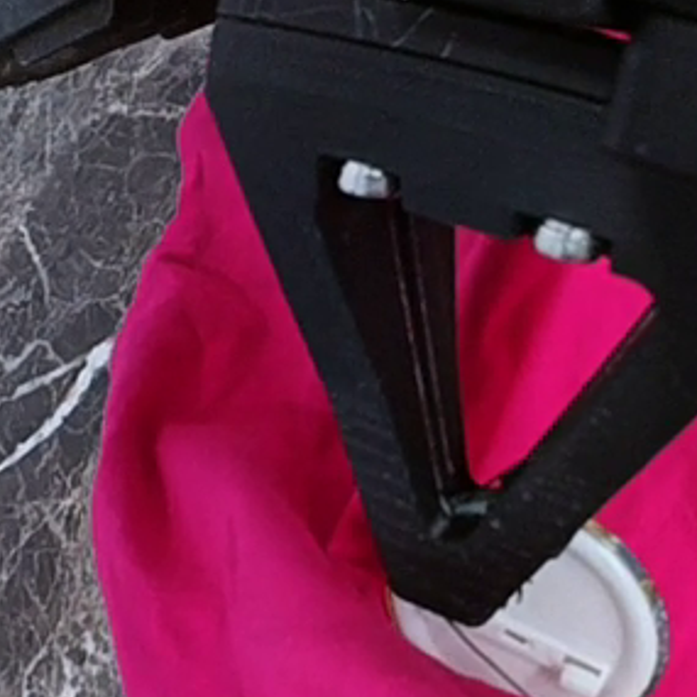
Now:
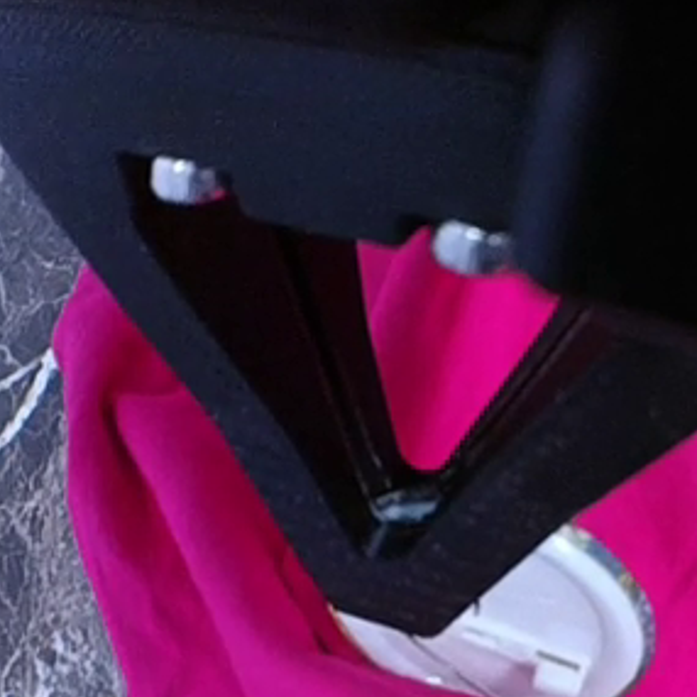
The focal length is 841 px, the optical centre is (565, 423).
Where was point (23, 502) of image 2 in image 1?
[59, 499]
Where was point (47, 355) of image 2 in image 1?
[93, 354]
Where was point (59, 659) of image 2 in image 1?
[89, 659]
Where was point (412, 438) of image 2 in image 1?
[477, 457]
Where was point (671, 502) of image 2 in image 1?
out of view
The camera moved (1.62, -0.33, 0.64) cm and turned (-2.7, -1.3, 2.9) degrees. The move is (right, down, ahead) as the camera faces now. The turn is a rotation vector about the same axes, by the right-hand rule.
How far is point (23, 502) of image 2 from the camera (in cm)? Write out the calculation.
Match in image 1: (59, 499)
Lens distortion: too large to triangulate
Estimated depth ≈ 18.9 cm
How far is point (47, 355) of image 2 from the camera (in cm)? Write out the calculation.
Match in image 1: (93, 354)
Lens distortion: too large to triangulate
Estimated depth ≈ 19.5 cm
